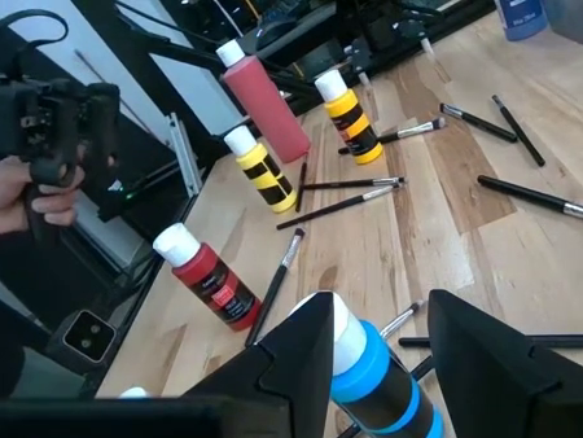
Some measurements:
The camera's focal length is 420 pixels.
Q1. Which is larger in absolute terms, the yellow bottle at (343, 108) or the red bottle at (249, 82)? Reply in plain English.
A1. I think the red bottle.

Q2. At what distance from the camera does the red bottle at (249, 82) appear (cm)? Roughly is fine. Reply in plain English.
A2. Maybe 51 cm.

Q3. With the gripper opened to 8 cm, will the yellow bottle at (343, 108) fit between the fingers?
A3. yes

